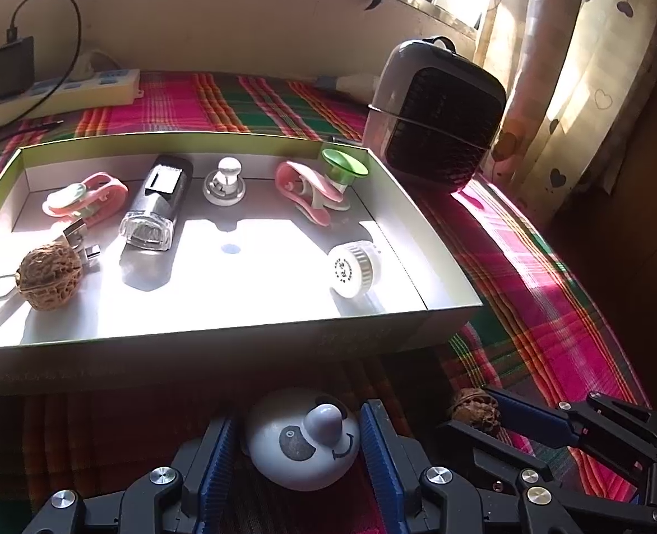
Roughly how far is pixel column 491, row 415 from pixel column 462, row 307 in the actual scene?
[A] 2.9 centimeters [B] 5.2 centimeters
B
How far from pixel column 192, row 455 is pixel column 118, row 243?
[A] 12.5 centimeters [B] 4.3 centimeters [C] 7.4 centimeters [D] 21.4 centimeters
A
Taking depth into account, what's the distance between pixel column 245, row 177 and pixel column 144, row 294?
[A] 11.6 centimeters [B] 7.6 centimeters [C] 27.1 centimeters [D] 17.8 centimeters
A
